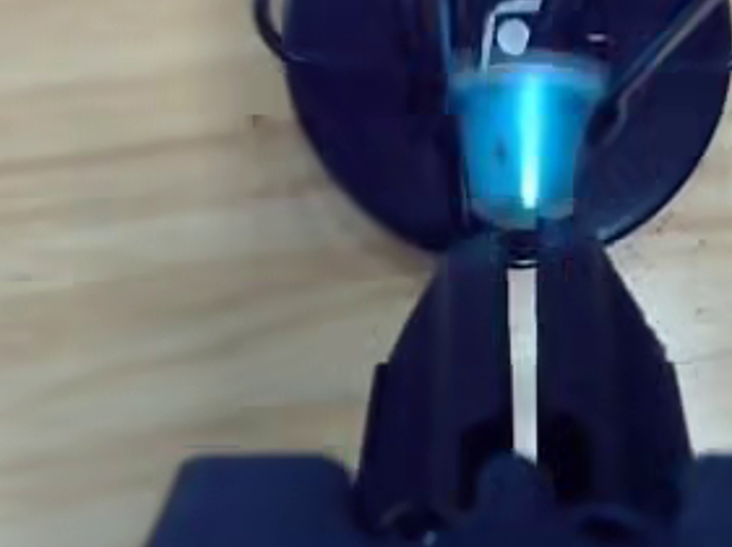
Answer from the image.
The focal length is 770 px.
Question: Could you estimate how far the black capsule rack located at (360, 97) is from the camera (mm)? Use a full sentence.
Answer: From where the picture was taken, the black capsule rack located at (360, 97) is about 191 mm away.

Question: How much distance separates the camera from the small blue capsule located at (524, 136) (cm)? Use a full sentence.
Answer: The small blue capsule located at (524, 136) sits 15.4 cm from the camera.

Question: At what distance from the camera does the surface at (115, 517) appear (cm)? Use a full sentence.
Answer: The surface at (115, 517) is at a depth of 20.7 cm.

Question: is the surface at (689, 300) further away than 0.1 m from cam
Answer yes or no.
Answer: yes

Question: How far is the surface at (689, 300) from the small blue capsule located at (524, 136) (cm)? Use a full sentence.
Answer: The small blue capsule located at (524, 136) lies at a distance from the surface at (689, 300) of about 7.1 cm.

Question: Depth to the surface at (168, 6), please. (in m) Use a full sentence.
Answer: The z-distance from the camera to the surface at (168, 6) is 0.205 m.

